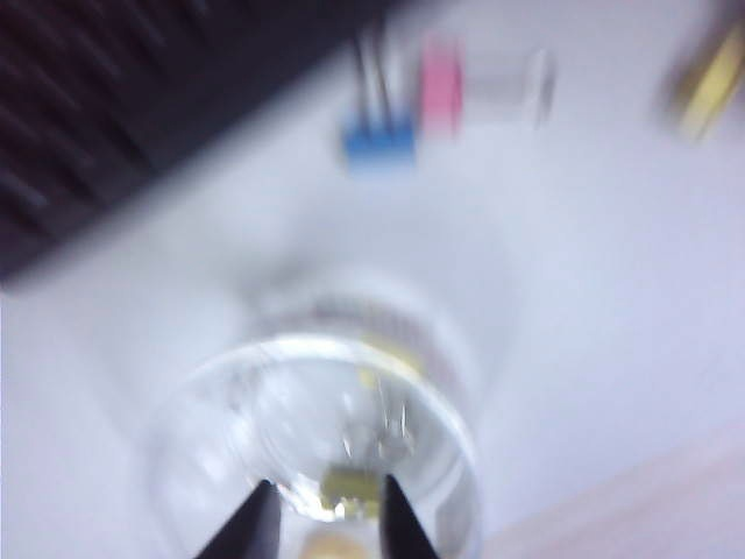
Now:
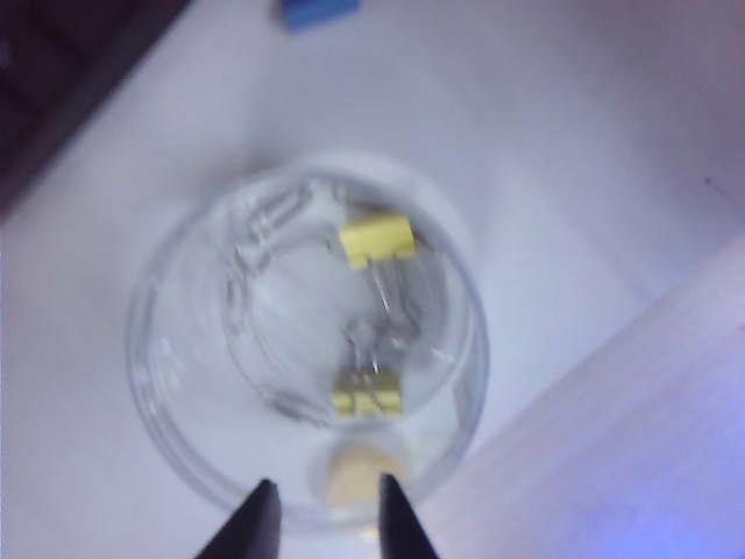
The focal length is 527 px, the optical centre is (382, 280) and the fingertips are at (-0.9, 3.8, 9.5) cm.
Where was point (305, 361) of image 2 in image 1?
[298, 451]
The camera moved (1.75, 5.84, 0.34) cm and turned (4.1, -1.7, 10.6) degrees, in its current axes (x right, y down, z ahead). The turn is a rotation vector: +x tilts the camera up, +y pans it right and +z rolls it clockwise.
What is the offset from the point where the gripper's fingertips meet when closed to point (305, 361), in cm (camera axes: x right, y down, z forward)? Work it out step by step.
Match in image 1: (298, 451)
Lens distortion: small
Corrected for the turn = (298, 451) rotated by (-4.1, 1.7, -10.6) degrees = (349, 504)
Shift in y = 504 - 361 = 143 px
Pixels from centre = 504 - 280 = 224 px
Depth = (focal length * move down - pixels from centre * move ahead) / shift = (527 * 5.84 - 224 * 0.34) / 143 = (3077.68 - 76.16) / 143 = 3001.52 / 143 = 21.0 cm
Right of the camera = (x - centre x) * depth / focal length = (305 - 382) * 21.0 / 527 = -3.1 cm
Down from the camera = (y - centre y) * depth / focal length = (361 - 280) * 21.0 / 527 = 3.2 cm
Offset = (right, down, depth) - fingertips = (-3.1, 3.2, 21.0) - (-0.9, 3.8, 9.5) = (-2.2, -0.6, 11.5) cm
Between the fingers? no
